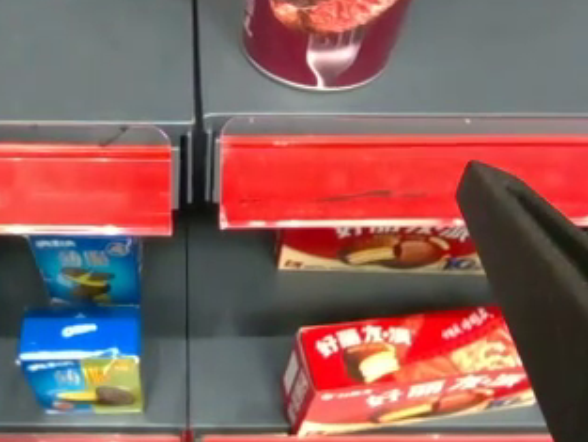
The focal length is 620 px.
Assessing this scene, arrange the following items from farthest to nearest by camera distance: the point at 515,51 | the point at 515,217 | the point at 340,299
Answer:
the point at 340,299
the point at 515,51
the point at 515,217

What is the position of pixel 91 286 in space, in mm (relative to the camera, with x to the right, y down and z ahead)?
(-191, 63, 561)

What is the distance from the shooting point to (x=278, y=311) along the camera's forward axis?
0.627 metres

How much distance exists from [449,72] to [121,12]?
14.8 centimetres

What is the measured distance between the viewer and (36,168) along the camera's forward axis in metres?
0.228

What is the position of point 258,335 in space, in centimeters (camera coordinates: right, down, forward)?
(-3.7, 11.2, 61.1)

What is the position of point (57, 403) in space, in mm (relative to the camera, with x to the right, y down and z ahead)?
(-206, 160, 516)

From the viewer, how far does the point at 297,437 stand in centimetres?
56.2

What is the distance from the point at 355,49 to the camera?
0.242 meters

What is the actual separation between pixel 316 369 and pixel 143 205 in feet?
0.950

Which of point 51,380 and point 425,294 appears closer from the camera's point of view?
point 51,380

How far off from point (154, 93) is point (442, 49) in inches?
5.00

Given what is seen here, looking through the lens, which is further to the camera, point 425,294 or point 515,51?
point 425,294

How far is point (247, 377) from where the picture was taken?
0.586 meters

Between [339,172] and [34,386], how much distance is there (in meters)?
0.364

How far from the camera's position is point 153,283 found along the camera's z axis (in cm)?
62.4

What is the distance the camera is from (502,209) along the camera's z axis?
114 mm

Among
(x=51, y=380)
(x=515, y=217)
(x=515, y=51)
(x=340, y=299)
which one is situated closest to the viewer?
(x=515, y=217)

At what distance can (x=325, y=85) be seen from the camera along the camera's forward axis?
0.832 feet

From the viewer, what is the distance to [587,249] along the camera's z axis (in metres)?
0.103

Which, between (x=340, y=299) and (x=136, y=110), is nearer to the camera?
(x=136, y=110)

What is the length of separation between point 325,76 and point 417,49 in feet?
0.171

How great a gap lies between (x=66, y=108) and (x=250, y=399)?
1.317 feet
